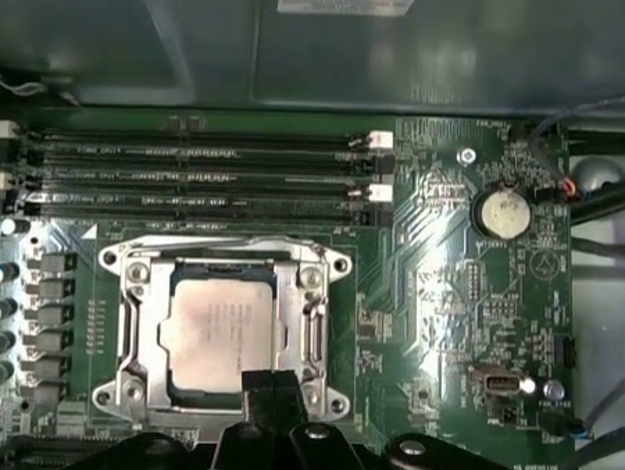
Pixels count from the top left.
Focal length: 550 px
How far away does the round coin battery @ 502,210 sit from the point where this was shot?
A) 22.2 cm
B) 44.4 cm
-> A)
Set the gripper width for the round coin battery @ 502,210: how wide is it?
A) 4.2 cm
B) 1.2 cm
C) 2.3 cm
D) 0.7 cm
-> C)
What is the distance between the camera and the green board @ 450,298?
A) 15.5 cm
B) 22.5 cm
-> B)
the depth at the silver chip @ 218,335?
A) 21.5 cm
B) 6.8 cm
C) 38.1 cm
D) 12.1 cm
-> A)
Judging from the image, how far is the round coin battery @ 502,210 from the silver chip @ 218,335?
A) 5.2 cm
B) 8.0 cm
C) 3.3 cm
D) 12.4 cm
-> D)
